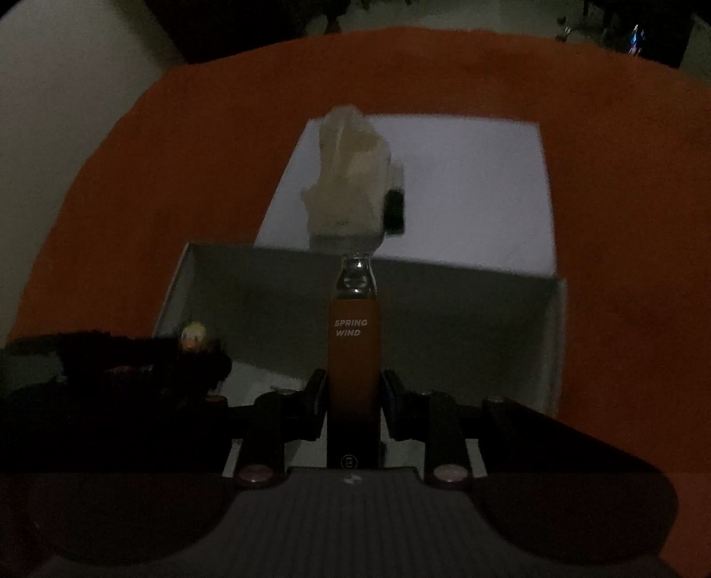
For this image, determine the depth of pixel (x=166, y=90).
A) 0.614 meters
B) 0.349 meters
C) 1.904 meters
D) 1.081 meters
A
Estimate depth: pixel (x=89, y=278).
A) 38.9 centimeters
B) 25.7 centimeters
A
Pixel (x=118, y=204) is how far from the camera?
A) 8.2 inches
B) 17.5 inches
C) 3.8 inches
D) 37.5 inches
B
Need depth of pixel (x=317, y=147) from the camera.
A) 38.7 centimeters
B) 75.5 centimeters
A
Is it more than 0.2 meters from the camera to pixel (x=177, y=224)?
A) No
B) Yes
B
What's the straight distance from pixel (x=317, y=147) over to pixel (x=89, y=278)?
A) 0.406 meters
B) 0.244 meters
A
